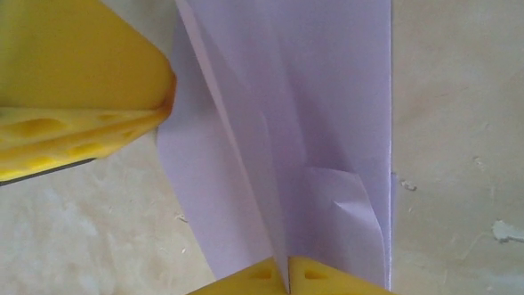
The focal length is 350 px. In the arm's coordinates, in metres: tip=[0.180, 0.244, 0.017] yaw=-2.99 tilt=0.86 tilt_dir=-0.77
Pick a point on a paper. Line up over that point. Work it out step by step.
Paper: pixel (283, 5)
Going straight down, the gripper lands at: (307, 270)
Error right in the picture ≈ -0.006 m
Error up in the picture ≈ 0.086 m
Picture right, in the arm's axes = (cos(yaw), sin(yaw)) = (cos(-2.99), sin(-2.99)) = (-0.989, -0.151)
Picture up, in the arm's axes = (-sin(yaw), cos(yaw)) = (0.151, -0.989)
Move = error right × picture right + error up × picture up = -0.006 × (-0.989, -0.151) + 0.086 × (0.151, -0.989) = (0.019, -0.084) m
Target = tip + move = (0.180, 0.244) + (0.019, -0.084) = (0.199, 0.160) m
Length of the move = √(0.019² + (-0.084)²) = 0.086 m
Lined up before the move (within 0.02 m)? 0.086 ≥ 0.02, so no
